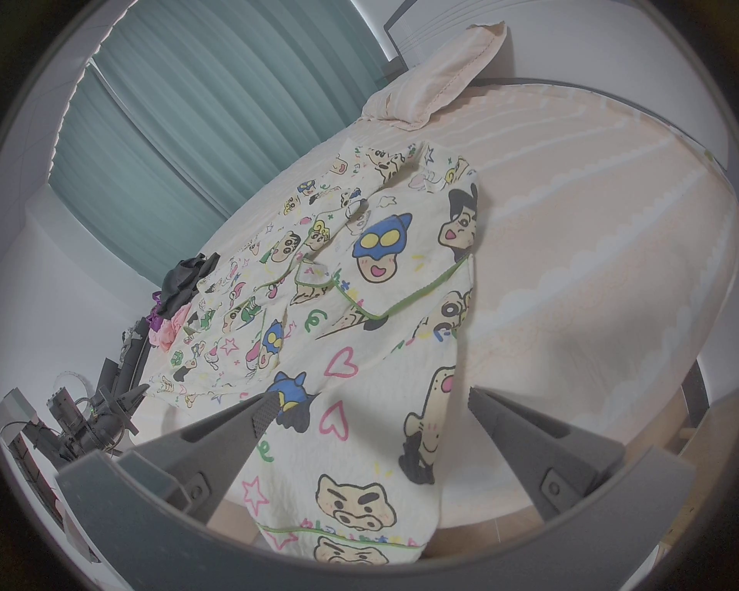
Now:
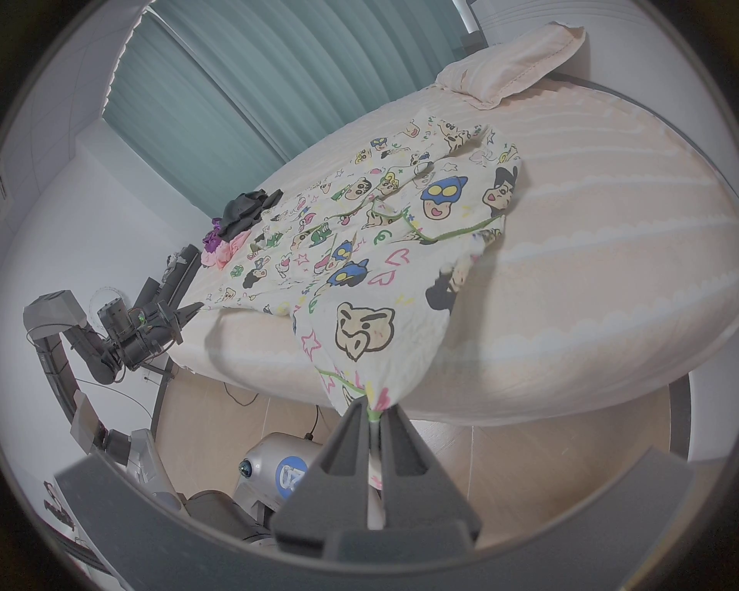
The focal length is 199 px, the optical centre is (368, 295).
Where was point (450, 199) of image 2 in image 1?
[394, 250]
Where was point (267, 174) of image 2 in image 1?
[210, 233]
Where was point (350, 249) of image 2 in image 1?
[281, 334]
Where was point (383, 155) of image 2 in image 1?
[312, 200]
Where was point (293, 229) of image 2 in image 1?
[223, 304]
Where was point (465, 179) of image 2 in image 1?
[409, 217]
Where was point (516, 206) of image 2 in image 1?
[484, 236]
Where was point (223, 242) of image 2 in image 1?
[165, 321]
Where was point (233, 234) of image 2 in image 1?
[174, 309]
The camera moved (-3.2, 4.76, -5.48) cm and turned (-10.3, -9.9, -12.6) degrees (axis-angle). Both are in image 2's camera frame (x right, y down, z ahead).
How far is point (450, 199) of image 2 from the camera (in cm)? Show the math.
In image 1: (394, 250)
Lens distortion: too large to triangulate
Depth by eye ≈ 18.2 cm
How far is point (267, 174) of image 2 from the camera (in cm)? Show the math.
In image 1: (210, 233)
Lens distortion: too large to triangulate
Depth by eye ≈ 167.4 cm
